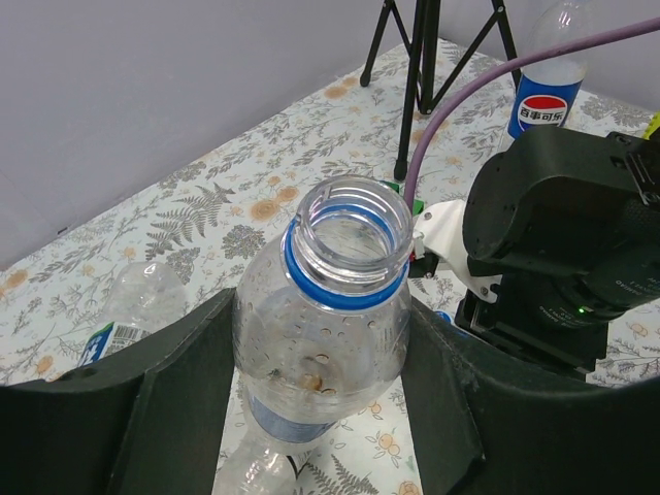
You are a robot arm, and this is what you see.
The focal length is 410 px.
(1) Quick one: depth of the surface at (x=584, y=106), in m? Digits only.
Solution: 0.596
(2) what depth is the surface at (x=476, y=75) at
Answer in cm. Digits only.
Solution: 68.5
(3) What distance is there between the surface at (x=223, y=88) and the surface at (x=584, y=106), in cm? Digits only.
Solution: 55.0
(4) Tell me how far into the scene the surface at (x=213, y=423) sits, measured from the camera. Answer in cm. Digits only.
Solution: 11.9
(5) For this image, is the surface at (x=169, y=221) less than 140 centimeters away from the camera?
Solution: yes
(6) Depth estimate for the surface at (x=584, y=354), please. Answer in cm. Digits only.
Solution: 27.0
